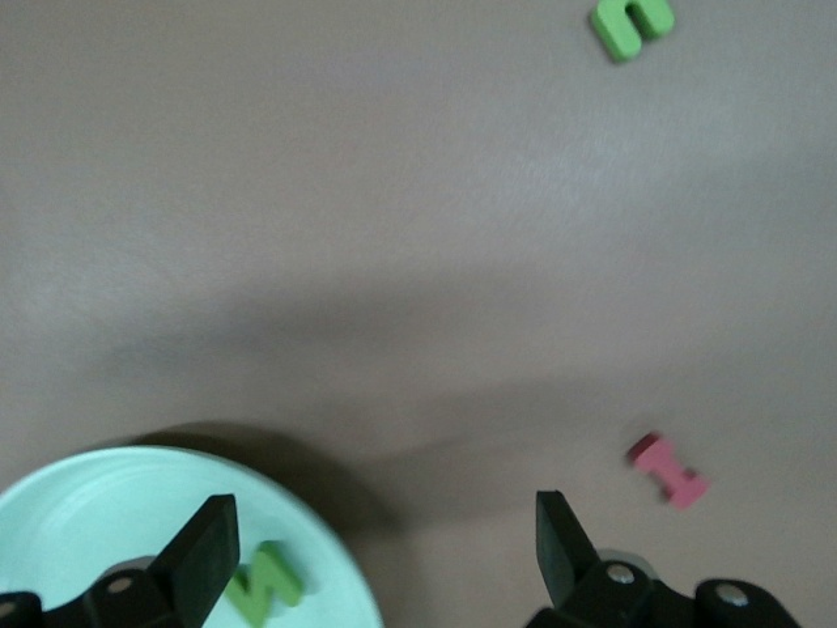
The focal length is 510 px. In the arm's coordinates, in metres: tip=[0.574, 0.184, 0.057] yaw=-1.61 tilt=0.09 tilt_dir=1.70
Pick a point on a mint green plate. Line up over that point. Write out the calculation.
Mint green plate: at (102, 509)
Going straight down, the gripper lands at: (407, 430)
Gap right in the picture ≈ -0.143 m
Gap up in the picture ≈ -0.038 m
Picture right, in the arm's axes = (cos(yaw), sin(yaw)) = (cos(-1.61), sin(-1.61)) = (-0.039, -0.999)
Picture up, in the arm's axes = (-sin(yaw), cos(yaw)) = (0.999, -0.039)
Move = gap right × picture right + gap up × picture up = -0.143 × (-0.039, -0.999) + (-0.038) × (0.999, -0.039) = (-0.032, 0.144) m
Target = tip + move = (0.574, 0.184) + (-0.032, 0.144) = (0.542, 0.328) m
Distance to move = √((-0.032)² + 0.144²) = 0.148 m
Lined up before the move (within 0.02 m)? 0.148 ≥ 0.02, so no
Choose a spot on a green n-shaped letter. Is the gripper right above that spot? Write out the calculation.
Green n-shaped letter: at (623, 22)
Going straight down, the gripper lands at: (407, 430)
Gap right in the picture ≈ 0.086 m
Gap up in the picture ≈ 0.165 m
Picture right, in the arm's axes = (cos(yaw), sin(yaw)) = (cos(-1.61), sin(-1.61)) = (-0.039, -0.999)
Picture up, in the arm's axes = (-sin(yaw), cos(yaw)) = (0.999, -0.039)
Move = gap right × picture right + gap up × picture up = 0.086 × (-0.039, -0.999) + 0.165 × (0.999, -0.039) = (0.161, -0.092) m
Target = tip + move = (0.574, 0.184) + (0.161, -0.092) = (0.735, 0.092) m
Distance to move = √(0.161² + (-0.092)²) = 0.185 m
Lined up (within 0.02 m)? 0.185 ≥ 0.02, so no
